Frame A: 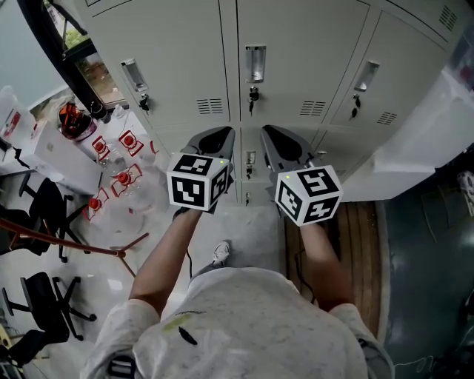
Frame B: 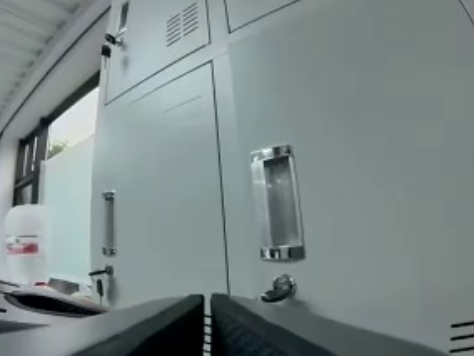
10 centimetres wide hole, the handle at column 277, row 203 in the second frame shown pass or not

yep

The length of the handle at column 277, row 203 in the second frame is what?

roughly 11.0 centimetres

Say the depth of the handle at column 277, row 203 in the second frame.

roughly 23.8 centimetres

